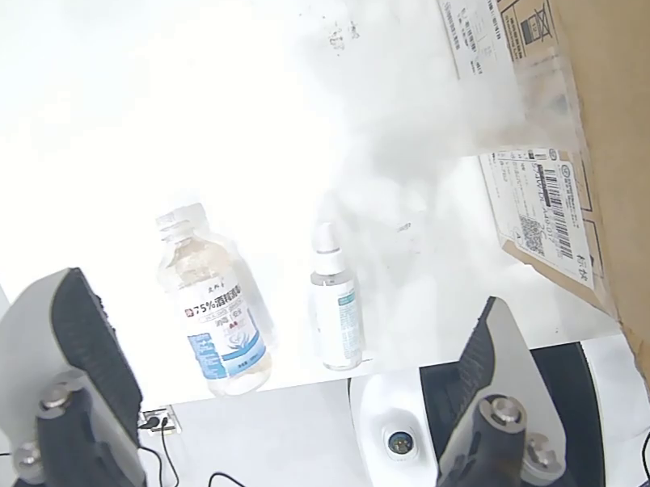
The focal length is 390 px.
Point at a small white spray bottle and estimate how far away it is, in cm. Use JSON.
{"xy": [337, 312], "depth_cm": 34.8}
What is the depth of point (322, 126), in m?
0.330
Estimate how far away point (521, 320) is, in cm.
37.2
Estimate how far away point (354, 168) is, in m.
0.339
